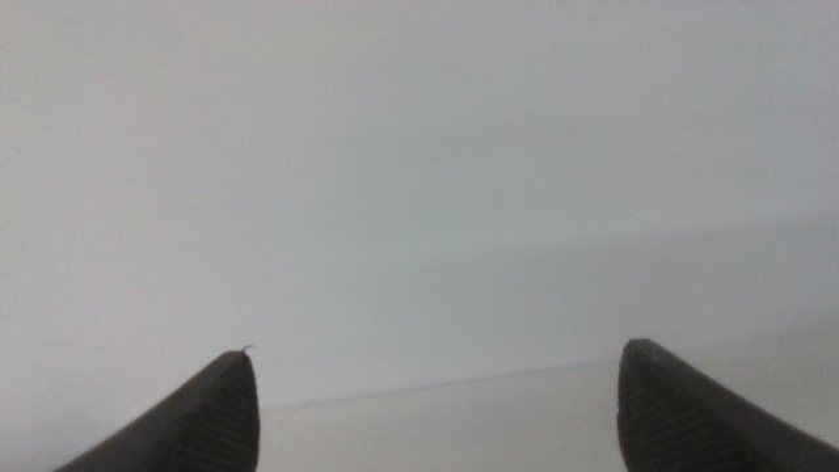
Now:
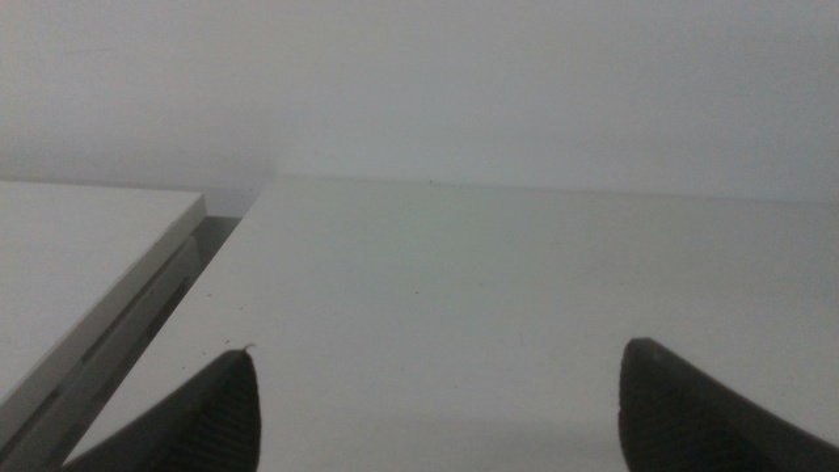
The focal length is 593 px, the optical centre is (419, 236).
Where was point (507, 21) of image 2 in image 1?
[298, 271]
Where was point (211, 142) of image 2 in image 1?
[16, 424]
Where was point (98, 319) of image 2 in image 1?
out of view
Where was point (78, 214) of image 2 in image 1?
out of view
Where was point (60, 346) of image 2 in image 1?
out of view
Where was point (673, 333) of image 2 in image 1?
out of view
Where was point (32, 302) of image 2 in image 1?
out of view
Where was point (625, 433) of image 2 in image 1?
on the gripper
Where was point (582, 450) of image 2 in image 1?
out of view
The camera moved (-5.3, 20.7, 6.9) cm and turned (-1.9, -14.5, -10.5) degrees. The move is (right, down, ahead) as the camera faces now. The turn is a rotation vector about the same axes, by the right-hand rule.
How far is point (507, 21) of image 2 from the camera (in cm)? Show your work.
Same point in image 1: (298, 271)
Lens distortion: small
With the camera's turn undone = (298, 271) rotated by (1.9, 14.5, 10.5) degrees = (447, 242)
Parallax in y = 242 - 21 = 221 px
Pixels from centre = 242 - 236 = 6 px
Depth = (focal length * move down - pixels from centre * move ahead) / parallax = (593 * 20.7 - 6 * 6.9) / 221 = (12275.1 - 41.4) / 221 = 12233.7 / 221 = 55.4 cm
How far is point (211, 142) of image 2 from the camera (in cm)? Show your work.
Same point in image 1: (16, 424)
Lens distortion: small
With the camera's turn undone = (16, 424) rotated by (1.9, 14.5, 10.5) degrees = (187, 327)
Parallax in y = 327 - 142 = 185 px
Pixels from centre = 327 - 236 = 91 px
Depth = (focal length * move down - pixels from centre * move ahead) / parallax = (593 * 20.7 - 91 * 6.9) / 185 = (12275.1 - 627.9) / 185 = 11647.2 / 185 = 63.0 cm
